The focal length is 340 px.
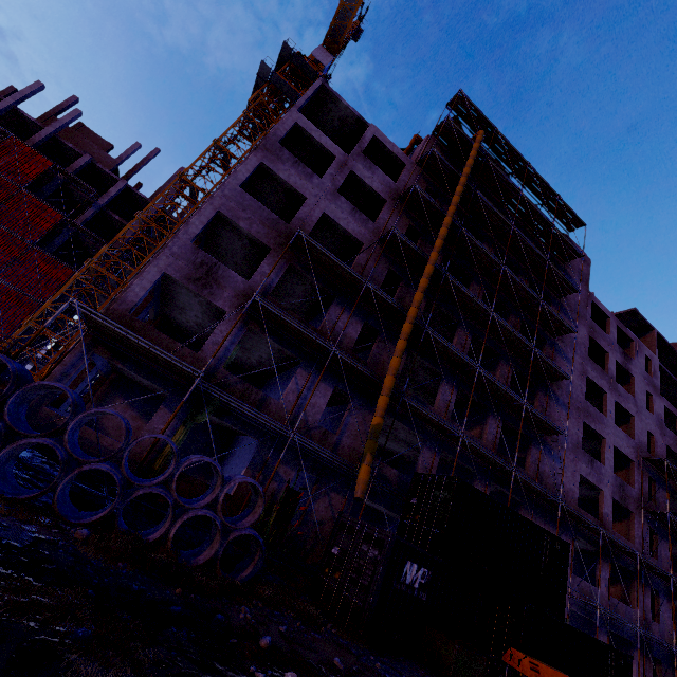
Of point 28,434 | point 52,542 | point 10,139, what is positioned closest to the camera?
point 52,542

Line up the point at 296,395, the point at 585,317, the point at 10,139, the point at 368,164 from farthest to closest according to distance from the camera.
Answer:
the point at 10,139, the point at 585,317, the point at 368,164, the point at 296,395

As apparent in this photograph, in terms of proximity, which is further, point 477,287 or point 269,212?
point 477,287

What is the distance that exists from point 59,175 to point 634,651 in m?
60.2

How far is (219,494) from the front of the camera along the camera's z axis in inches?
340

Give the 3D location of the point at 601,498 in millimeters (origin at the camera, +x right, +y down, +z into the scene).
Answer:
(18674, 11385, 24047)

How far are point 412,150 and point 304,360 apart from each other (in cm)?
1961

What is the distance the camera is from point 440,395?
19188 mm

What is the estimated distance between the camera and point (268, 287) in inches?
623

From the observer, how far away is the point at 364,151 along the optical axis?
23953mm

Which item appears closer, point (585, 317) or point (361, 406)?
point (361, 406)

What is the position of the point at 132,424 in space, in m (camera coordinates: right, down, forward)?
(-11.37, 4.76, 18.70)

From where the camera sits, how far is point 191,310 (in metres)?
17.5

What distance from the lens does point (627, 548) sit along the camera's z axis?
20.9m

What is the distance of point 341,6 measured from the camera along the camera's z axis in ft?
120

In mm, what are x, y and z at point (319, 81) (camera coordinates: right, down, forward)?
(-1161, -16092, 21234)

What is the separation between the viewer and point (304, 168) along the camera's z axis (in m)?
18.7

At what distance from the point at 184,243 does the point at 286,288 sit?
6.48 meters

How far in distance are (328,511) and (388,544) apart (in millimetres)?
5614

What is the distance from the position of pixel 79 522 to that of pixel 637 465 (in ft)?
118

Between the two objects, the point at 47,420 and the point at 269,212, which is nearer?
the point at 47,420

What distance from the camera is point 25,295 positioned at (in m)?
29.2

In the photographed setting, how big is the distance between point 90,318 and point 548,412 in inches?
1039
